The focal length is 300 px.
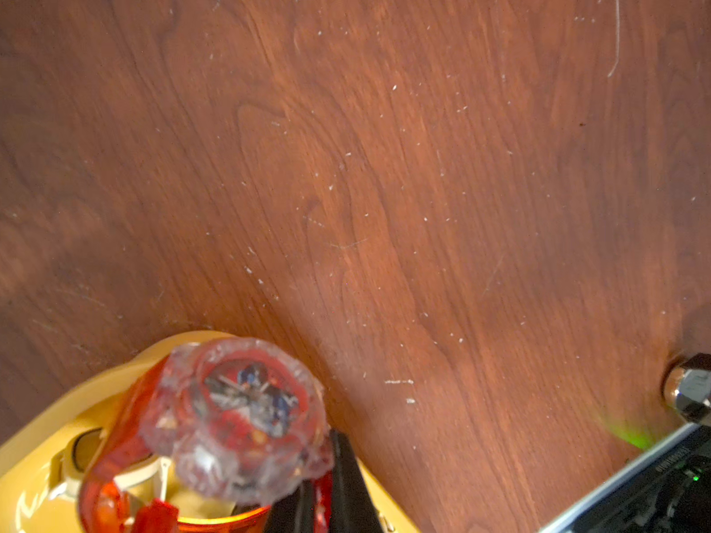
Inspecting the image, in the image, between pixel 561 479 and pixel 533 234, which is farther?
pixel 561 479

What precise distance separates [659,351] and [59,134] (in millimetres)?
394

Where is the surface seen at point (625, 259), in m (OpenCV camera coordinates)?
(0.181, -0.004, 0.224)

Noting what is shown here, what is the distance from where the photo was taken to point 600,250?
0.216 meters

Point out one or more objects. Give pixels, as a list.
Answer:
- watch (243,415)
- yellow storage box (40,442)

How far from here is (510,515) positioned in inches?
9.28

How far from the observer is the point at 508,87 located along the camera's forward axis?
0.570ft

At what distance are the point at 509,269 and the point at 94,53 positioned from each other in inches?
9.06

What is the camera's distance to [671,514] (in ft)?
0.859

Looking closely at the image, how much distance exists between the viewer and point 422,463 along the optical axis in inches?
7.83

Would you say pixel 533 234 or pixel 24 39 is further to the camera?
pixel 533 234

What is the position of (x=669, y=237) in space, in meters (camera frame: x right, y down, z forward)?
(0.215, -0.019, 0.232)

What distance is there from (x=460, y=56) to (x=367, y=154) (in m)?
0.068

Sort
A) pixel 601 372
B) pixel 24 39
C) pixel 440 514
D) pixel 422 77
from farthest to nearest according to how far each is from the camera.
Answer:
pixel 601 372, pixel 440 514, pixel 422 77, pixel 24 39

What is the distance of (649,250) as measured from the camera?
0.229 meters

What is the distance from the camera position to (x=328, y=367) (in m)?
0.164

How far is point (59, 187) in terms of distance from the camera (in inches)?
4.40

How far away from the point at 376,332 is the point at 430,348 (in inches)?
1.49
